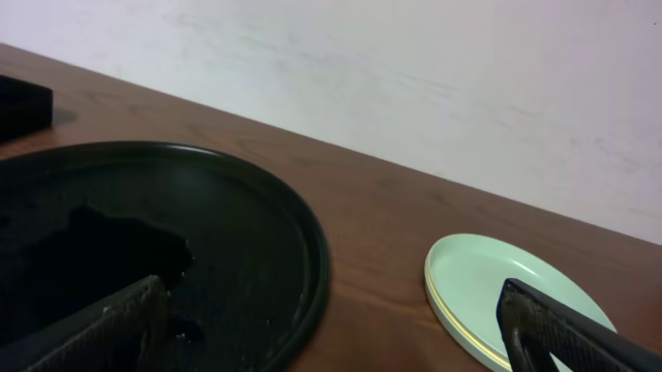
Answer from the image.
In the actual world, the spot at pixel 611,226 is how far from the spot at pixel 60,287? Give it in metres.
0.802 meters
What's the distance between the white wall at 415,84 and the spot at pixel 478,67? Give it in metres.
0.098 meters
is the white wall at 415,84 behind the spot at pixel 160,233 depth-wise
yes
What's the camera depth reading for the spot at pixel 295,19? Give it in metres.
0.539 meters
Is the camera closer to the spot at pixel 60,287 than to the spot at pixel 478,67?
yes
